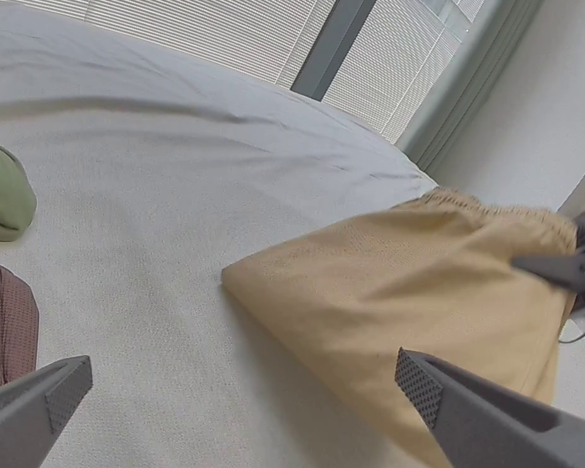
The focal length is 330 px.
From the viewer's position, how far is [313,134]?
88.1 centimetres

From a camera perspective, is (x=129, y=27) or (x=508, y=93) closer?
(x=129, y=27)

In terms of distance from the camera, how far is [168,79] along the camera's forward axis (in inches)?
26.42

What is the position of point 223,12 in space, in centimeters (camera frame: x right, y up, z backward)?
(-24.5, 86.1, -107.6)

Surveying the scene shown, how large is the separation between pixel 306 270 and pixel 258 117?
592 millimetres

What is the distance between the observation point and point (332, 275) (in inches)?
10.28

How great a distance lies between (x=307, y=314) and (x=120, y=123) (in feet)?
1.231

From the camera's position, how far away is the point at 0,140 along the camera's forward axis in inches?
10.20

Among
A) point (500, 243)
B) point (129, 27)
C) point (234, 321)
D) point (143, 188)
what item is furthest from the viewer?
point (129, 27)

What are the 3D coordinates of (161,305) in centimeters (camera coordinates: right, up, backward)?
(-10.6, -6.1, -25.4)

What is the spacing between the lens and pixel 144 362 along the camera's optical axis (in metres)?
0.213

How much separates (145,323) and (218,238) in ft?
0.461

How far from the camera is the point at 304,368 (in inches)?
11.31

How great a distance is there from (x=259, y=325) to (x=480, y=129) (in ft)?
6.921

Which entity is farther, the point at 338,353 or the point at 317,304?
the point at 317,304

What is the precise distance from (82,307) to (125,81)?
1.668ft

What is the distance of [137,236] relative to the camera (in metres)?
0.291

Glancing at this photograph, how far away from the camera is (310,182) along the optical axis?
23.90 inches

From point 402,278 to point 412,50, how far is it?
1717 mm

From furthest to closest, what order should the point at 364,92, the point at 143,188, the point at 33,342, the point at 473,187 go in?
1. the point at 473,187
2. the point at 364,92
3. the point at 143,188
4. the point at 33,342

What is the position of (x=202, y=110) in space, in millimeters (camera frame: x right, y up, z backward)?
(-175, 247, -602)

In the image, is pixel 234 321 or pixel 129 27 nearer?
pixel 234 321

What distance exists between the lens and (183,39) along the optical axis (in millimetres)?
1075
